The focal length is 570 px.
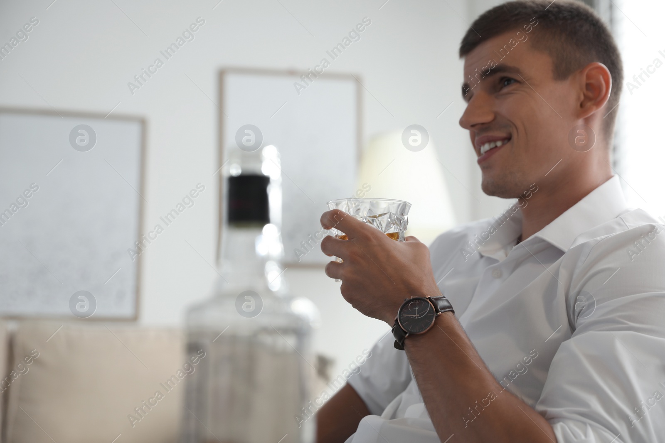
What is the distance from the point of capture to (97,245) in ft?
8.63

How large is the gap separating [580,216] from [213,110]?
6.83ft

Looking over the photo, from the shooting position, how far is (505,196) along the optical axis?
1218 millimetres

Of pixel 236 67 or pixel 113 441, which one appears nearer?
pixel 113 441

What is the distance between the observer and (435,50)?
3.03 meters

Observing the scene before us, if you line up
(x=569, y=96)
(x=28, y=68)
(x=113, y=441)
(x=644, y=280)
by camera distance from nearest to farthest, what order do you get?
(x=644, y=280) < (x=569, y=96) < (x=113, y=441) < (x=28, y=68)

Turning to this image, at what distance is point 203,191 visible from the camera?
2.74 meters

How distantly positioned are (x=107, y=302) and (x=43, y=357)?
461 mm

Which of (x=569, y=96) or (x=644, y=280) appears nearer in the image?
(x=644, y=280)

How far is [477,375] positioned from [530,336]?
198mm

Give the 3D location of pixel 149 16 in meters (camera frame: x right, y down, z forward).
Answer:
(-0.90, -1.00, 2.77)

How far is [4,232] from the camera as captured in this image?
2.55 meters

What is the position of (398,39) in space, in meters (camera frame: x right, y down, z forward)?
(0.35, -0.97, 3.00)

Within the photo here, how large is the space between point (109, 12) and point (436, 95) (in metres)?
1.69

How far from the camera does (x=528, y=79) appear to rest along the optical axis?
3.97ft

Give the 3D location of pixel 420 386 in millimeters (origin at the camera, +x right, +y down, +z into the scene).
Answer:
(132, 249, 851)

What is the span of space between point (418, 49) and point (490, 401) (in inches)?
99.7

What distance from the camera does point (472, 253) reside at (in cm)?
126

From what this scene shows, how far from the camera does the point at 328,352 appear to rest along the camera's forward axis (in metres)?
2.76

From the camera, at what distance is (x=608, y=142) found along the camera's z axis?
4.18ft

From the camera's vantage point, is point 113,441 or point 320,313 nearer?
point 113,441

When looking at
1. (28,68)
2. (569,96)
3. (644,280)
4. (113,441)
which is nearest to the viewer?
(644,280)

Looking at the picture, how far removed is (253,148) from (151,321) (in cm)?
95
